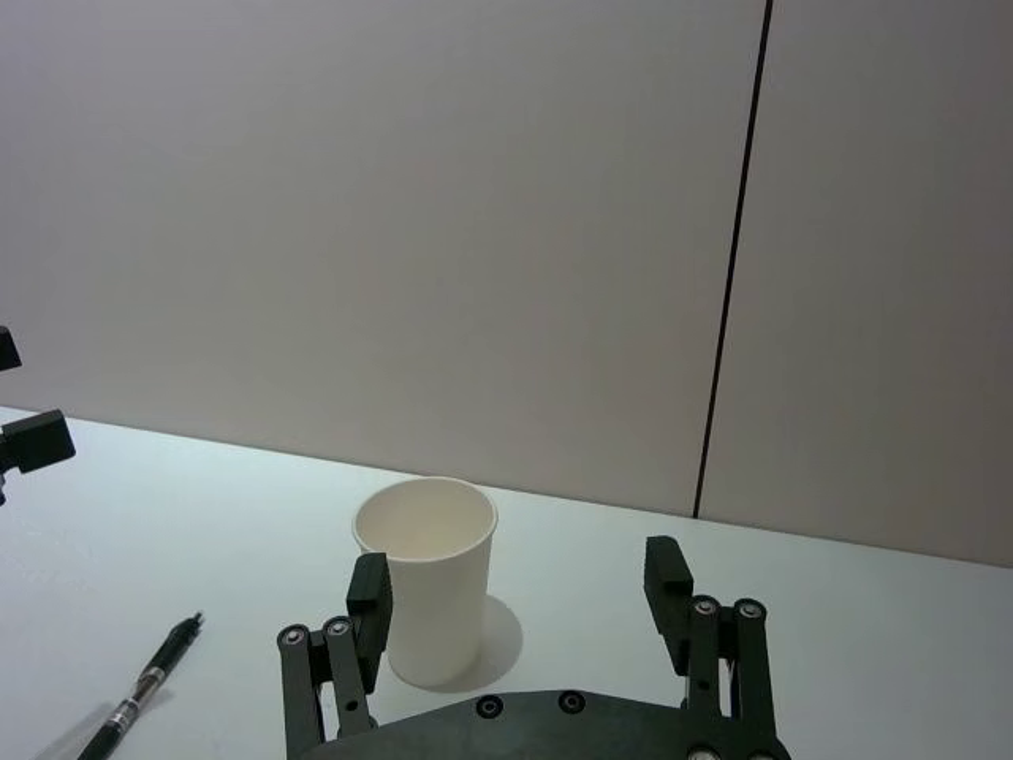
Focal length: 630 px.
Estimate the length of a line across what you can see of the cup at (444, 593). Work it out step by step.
Actual size ≈ 13.3 cm
Endpoints: (413, 478), (466, 672)
Apparent size = √((466 - 413)² + (672 - 478)²) = 201 px
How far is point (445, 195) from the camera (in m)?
0.50
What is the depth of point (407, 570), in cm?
34.3
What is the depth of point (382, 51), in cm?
46.9
